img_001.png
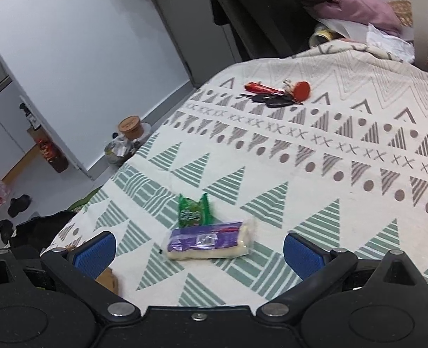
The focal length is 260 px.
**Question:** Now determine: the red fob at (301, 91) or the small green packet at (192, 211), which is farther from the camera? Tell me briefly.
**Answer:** Looks like the red fob.

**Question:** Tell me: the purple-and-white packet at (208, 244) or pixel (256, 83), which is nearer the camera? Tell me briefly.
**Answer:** Looks like the purple-and-white packet at (208, 244).

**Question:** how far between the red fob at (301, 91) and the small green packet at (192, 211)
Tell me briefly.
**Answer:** 0.306 m or so.

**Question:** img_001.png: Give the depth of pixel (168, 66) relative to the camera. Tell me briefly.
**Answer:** The depth is 1.560 m.

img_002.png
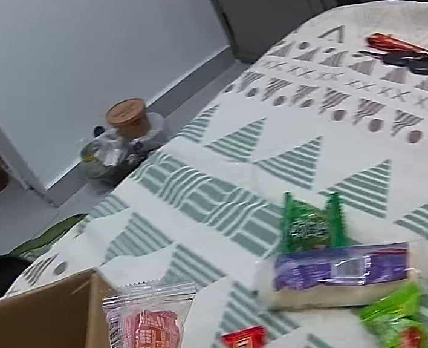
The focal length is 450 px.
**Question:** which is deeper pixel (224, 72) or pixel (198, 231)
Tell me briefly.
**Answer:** That's pixel (224, 72).

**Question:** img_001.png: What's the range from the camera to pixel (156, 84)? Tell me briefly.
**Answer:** 1.541 m, roughly.

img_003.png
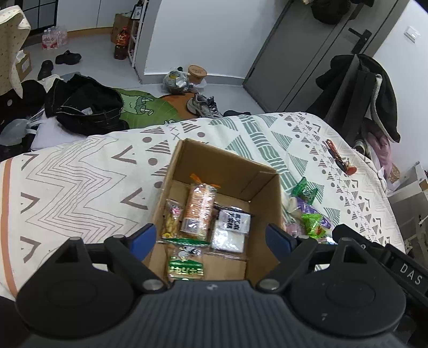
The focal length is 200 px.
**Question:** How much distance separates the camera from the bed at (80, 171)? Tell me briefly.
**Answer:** Somewhere near 0.272 m.

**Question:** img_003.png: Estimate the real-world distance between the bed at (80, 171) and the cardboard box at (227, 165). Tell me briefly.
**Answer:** They're about 0.235 m apart.

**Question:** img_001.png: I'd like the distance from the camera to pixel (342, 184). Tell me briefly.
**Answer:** Its depth is about 0.319 m.

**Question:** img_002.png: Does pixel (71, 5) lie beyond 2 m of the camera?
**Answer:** Nope.

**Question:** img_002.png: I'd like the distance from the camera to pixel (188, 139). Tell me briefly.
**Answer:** 0.540 m.

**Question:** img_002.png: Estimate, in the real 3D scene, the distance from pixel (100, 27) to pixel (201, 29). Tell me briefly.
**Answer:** ~0.412 m

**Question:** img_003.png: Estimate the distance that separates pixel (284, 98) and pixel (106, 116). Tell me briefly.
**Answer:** Somewhere around 1.221 m.

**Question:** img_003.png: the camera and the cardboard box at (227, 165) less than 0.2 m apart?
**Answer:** Nope.

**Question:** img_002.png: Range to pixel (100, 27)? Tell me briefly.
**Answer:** Depth: 1.395 m.

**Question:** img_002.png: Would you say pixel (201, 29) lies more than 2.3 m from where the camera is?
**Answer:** Nope.

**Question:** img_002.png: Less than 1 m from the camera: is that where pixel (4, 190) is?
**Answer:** Nope.

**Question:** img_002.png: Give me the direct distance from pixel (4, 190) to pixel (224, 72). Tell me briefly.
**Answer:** 0.990 m or so.

